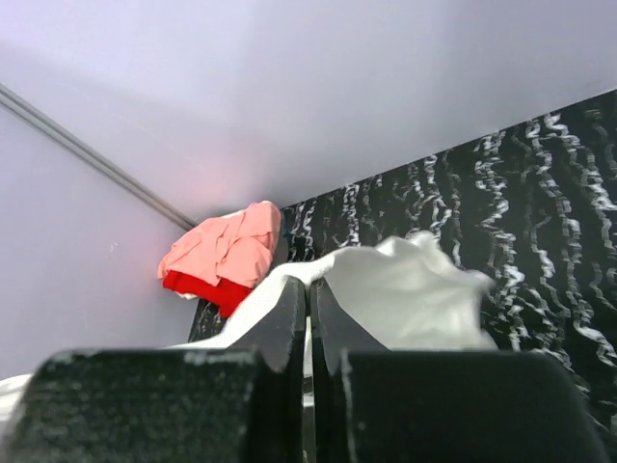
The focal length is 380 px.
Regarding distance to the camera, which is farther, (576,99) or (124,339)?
(124,339)

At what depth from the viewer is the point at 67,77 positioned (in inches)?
31.45

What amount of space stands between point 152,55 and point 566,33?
0.760 meters

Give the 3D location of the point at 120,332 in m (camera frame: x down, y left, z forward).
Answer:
(0.247, 0.491, 0.957)

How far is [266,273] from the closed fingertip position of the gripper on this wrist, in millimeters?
755

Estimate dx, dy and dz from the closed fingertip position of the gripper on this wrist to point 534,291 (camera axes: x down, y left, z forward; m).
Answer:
(0.073, -0.368, 0.468)

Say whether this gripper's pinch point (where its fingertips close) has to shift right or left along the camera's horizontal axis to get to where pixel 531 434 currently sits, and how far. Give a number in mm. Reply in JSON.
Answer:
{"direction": "right", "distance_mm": 19}

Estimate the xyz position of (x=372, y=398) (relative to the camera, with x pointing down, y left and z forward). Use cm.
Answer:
(1.4, -0.5, 3.1)

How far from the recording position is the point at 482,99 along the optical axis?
2.521ft

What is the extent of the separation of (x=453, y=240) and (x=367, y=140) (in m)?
0.308

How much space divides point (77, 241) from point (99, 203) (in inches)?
4.94

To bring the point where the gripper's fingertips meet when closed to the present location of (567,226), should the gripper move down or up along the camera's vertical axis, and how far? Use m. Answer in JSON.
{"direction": "up", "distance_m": 0.036}

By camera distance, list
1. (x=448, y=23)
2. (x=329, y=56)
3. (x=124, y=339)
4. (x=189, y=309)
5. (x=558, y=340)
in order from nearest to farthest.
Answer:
(x=558, y=340), (x=448, y=23), (x=329, y=56), (x=124, y=339), (x=189, y=309)

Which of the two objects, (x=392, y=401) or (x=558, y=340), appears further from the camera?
(x=558, y=340)

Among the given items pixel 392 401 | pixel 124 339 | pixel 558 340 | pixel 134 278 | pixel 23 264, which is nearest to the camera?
pixel 392 401

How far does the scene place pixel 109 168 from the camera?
1019 mm

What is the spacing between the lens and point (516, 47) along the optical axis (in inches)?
26.48

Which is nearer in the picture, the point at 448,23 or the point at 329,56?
the point at 448,23

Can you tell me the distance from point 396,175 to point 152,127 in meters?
0.601

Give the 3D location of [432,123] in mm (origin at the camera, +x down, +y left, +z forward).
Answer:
(-246, -264, 830)

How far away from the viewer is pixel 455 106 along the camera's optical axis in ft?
2.581

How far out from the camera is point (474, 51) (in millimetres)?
685

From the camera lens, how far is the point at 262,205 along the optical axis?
953 mm

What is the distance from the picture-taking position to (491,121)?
81.1 centimetres

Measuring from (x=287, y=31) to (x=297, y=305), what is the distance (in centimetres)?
69.2

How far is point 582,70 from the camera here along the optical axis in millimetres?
700

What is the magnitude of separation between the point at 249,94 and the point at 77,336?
679 millimetres
